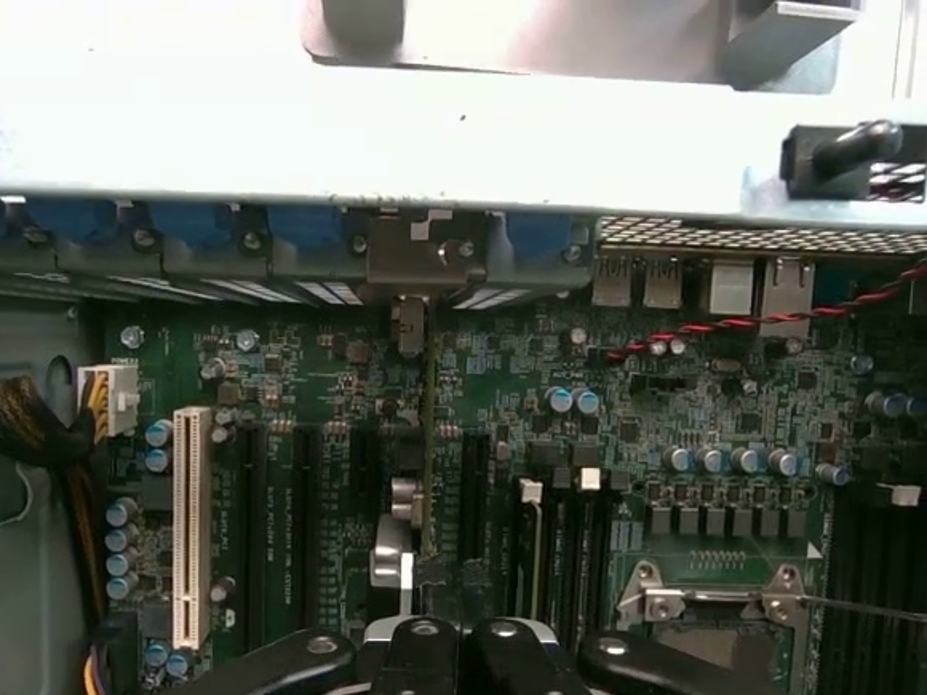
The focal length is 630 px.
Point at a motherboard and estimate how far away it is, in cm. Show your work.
Position in the image: (566, 486)
Opposite edges: (109, 486), (864, 504)
Span in the image = √((864 - 109)² + (504 - 486)²) = 755 px
Real span ≈ 28.6 cm
Depth = focal length · real span / span in the image = 630 · 28.6 / 755 = 23.9 cm
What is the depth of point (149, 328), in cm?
22.8
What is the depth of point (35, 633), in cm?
20.3
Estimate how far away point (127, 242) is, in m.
0.118
